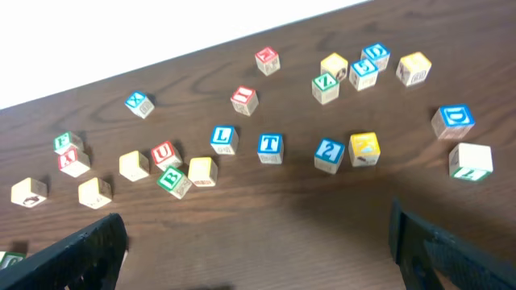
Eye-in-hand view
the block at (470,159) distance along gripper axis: 18.1 centimetres
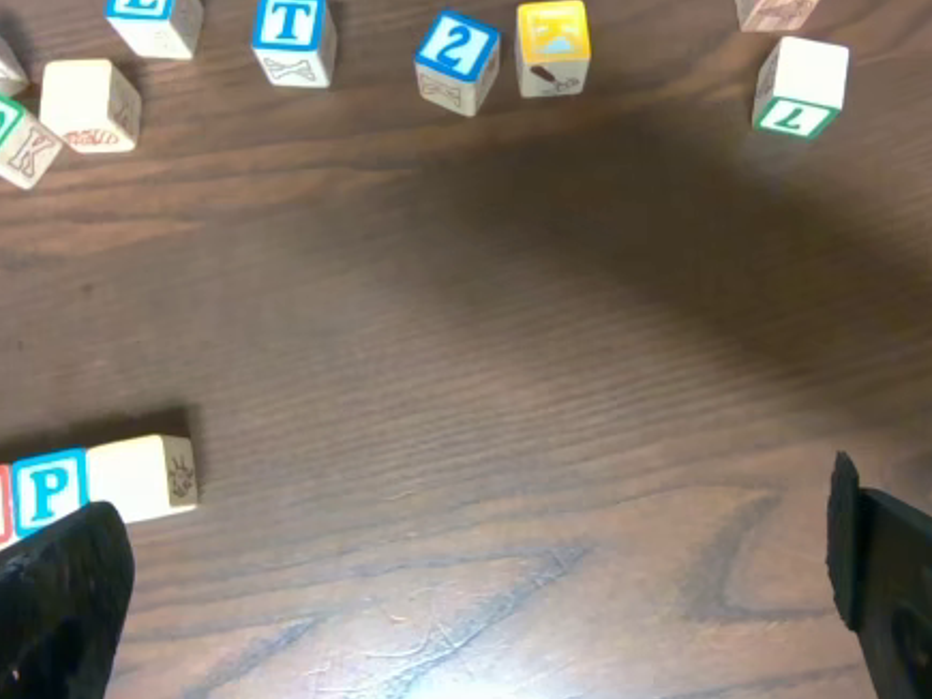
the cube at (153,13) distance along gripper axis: 26.8 centimetres
